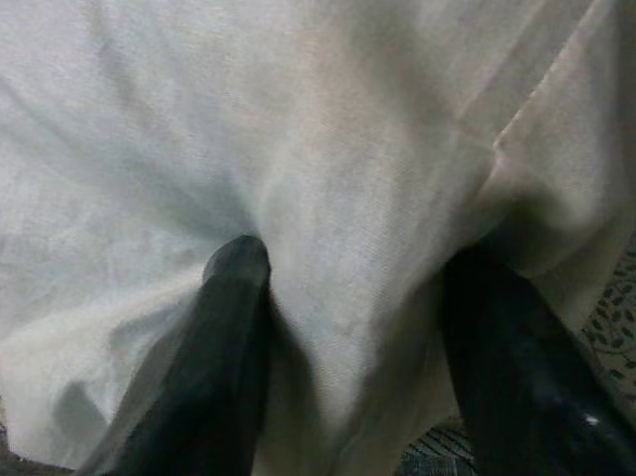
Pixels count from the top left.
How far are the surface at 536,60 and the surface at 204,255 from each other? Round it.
The distance is about 0.07 m.
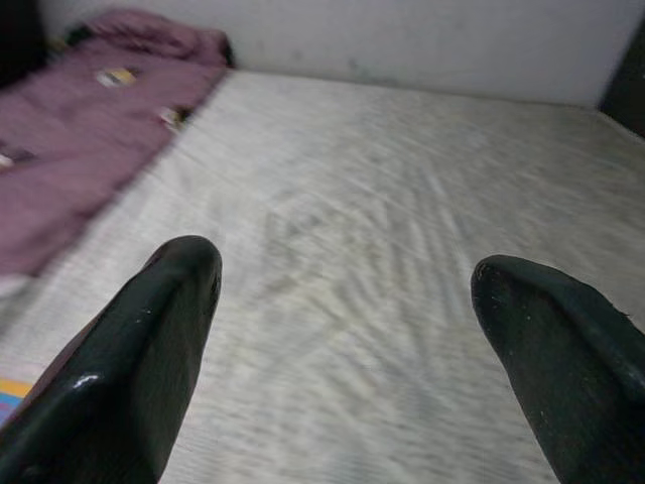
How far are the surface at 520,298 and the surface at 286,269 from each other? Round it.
The distance is about 0.52 m.
